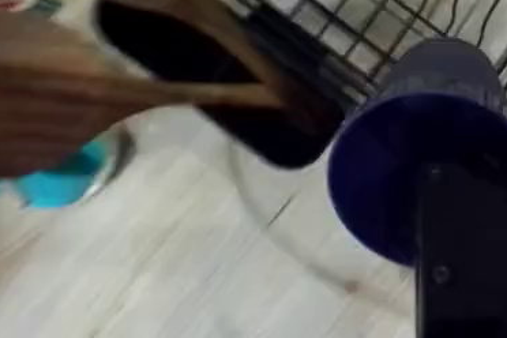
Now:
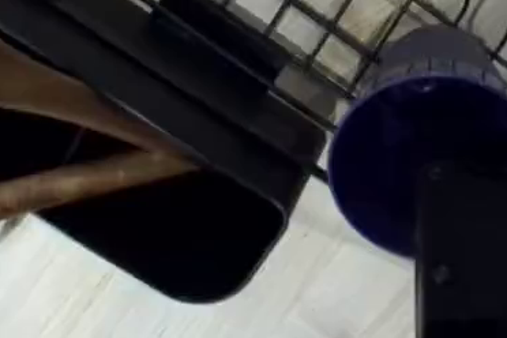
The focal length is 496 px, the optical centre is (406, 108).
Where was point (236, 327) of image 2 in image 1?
[276, 261]
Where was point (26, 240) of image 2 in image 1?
[122, 187]
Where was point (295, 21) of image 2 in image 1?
[335, 32]
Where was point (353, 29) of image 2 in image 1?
[374, 39]
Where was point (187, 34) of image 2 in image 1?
[270, 30]
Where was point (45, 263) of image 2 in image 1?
[136, 206]
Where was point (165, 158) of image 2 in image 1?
[267, 88]
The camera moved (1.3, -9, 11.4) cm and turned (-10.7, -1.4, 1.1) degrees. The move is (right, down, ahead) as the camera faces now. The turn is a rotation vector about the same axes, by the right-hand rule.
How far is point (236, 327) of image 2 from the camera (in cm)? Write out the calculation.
Same point in image 1: (276, 261)
Lens distortion: small
Without the rotation = (276, 261) rotated by (10.7, 1.4, -1.1) degrees = (296, 166)
Shift in y = 166 - 327 = -161 px
Pixels from centre = 166 - 108 = 58 px
Depth = (focal length * move down - pixels from centre * move ahead) / shift = (496 * (-9) - 58 * 11.4) / (-161) = (-4464 - 661.2) / (-161) = -5125.2 / (-161) = 31.8 cm
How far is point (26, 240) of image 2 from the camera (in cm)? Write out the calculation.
Same point in image 1: (122, 187)
Lens distortion: small
Without the rotation = (122, 187) rotated by (10.7, 1.4, -1.1) degrees = (142, 98)
Shift in y = 98 - 240 = -142 px
Pixels from centre = 98 - 108 = -10 px
Depth = (focal length * move down - pixels from centre * move ahead) / shift = (496 * (-9) - (-10) * 11.4) / (-142) = (-4464 - (-114)) / (-142) = -4350 / (-142) = 30.6 cm
